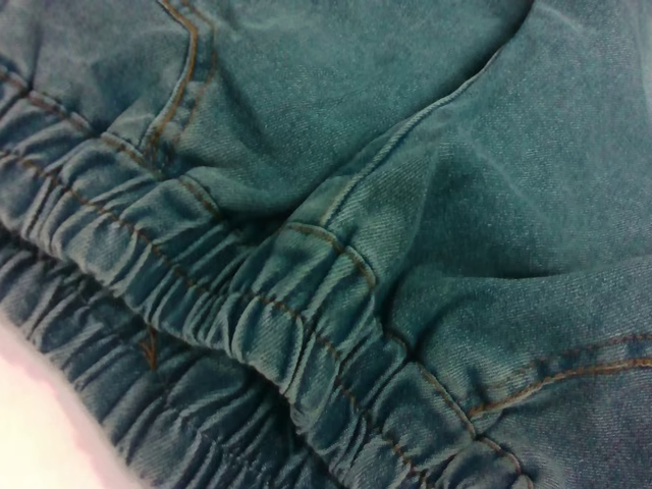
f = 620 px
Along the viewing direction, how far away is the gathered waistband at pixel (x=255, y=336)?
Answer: 17.2 centimeters, roughly.
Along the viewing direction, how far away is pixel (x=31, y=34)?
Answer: 20.3 centimeters, roughly.
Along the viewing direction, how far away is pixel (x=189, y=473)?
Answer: 16.5 centimeters, roughly.
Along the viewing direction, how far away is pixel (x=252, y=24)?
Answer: 23.3 centimeters, roughly.
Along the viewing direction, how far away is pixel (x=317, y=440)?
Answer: 17.5 centimeters, roughly.
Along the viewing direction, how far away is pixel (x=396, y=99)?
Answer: 23.7 centimeters, roughly.
